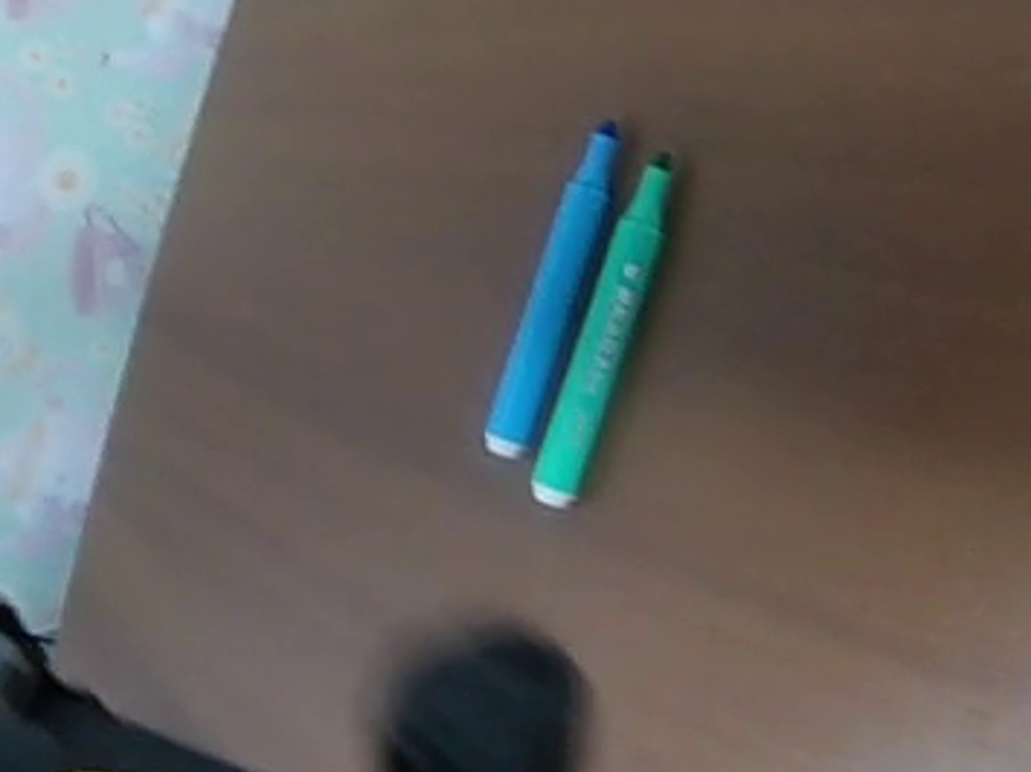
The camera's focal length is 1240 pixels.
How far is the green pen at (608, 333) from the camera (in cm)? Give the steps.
Physical size ≈ 12.0 cm
Endpoints: (551, 502), (667, 159)
Apparent size = √((667 − 551)² + (502 − 159)²) = 362 px
Depth = focal length × physical size ÷ apparent size = 1240 × 12.0 ÷ 362 = 41.1 cm
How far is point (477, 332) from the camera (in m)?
0.467
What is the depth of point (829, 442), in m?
0.337
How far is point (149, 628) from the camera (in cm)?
59.9
